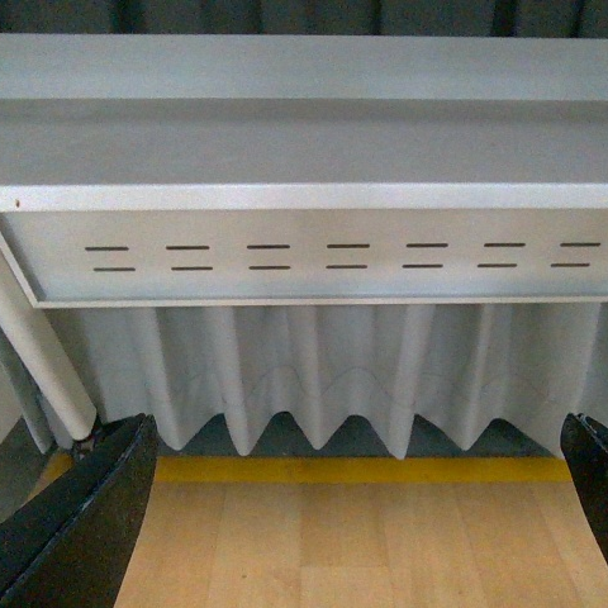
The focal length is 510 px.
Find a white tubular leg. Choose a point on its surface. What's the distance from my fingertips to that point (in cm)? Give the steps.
Where the fingertips would meet: at (351, 417), depth: about 10.2 cm
White tubular leg: at (24, 323), depth: about 57.6 cm
Ahead = object depth - fingertip depth = 57.6 - 10.2 = 47.4 cm
Right of the fingertips: about -33.3 cm
Down from the fingertips: about -0.7 cm
Straight-line distance = sqrt(ahead^2 + right^2 + down^2) = sqrt(47.4^2 + (-33.3)^2 + (-0.7)^2) = 57.9 cm
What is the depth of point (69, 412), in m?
0.667
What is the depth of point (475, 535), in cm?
71.2
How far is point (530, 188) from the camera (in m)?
0.384
